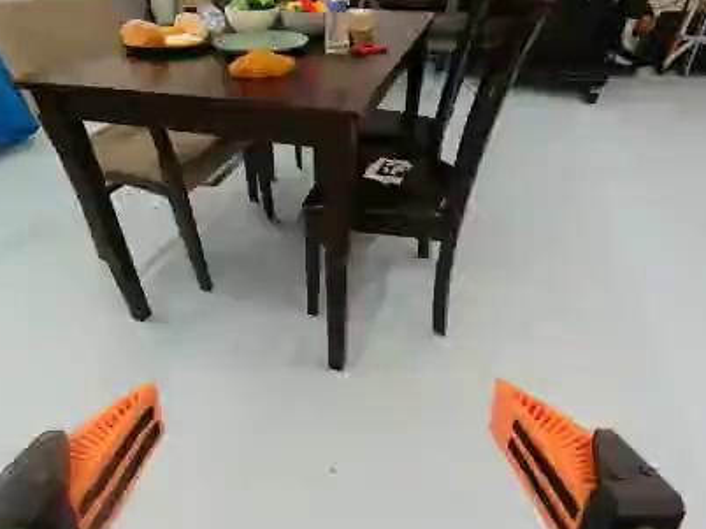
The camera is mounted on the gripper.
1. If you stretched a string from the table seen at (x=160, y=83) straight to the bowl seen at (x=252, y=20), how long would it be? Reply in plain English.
Measured in 3D, the distance from the table seen at (x=160, y=83) to the bowl seen at (x=252, y=20) is 525 millimeters.
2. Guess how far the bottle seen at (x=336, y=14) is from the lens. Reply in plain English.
The distance between the camera and the bottle seen at (x=336, y=14) comes out to 1064 millimeters.
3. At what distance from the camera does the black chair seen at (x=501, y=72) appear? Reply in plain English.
Along the camera's viewing axis, the black chair seen at (x=501, y=72) is 885 millimeters out.
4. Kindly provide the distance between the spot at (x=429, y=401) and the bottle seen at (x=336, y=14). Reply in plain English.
The distance from the spot at (x=429, y=401) to the bottle seen at (x=336, y=14) is 987 millimeters.
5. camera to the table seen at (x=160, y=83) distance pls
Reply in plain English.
Seen from the camera, the table seen at (x=160, y=83) lies at a depth of 873 millimeters.
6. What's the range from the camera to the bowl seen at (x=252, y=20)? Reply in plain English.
Seen from the camera, the bowl seen at (x=252, y=20) lies at a depth of 1268 millimeters.
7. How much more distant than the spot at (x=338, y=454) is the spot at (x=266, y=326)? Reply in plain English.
Relative to the spot at (x=338, y=454), the spot at (x=266, y=326) is further back by 344 millimeters.
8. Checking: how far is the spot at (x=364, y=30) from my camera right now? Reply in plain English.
The distance between the camera and the spot at (x=364, y=30) comes out to 1181 millimeters.
